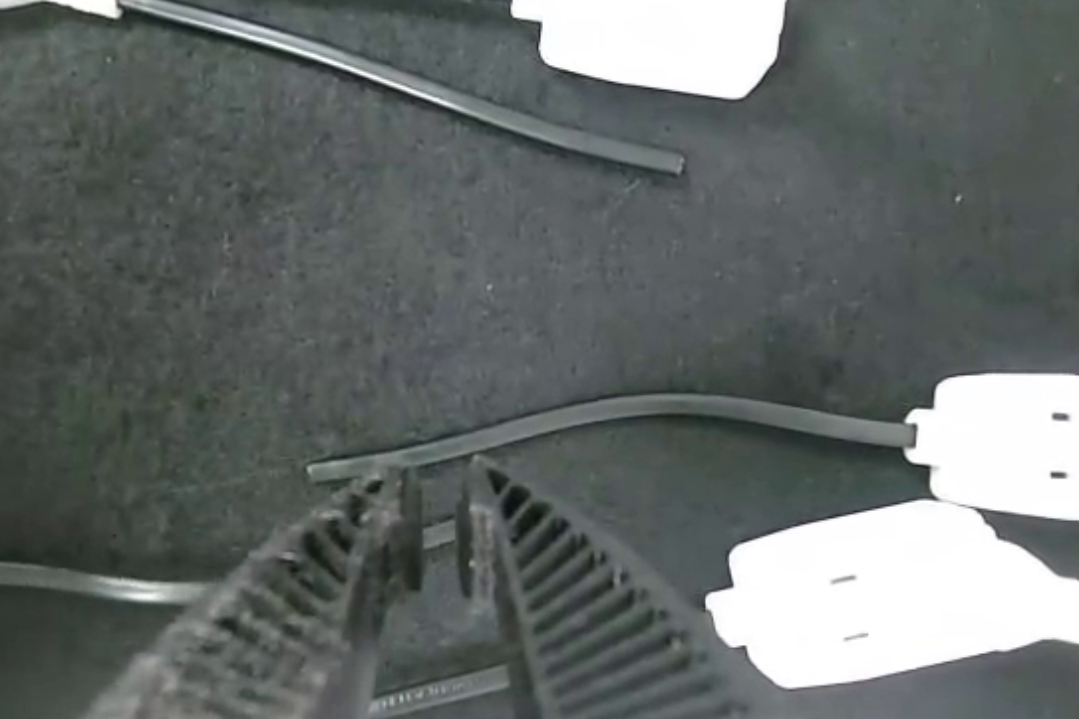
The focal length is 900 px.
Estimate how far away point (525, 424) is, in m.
0.196
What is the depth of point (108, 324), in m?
0.200
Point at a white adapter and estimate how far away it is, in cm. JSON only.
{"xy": [907, 586], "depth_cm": 17.9}
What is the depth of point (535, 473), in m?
0.197
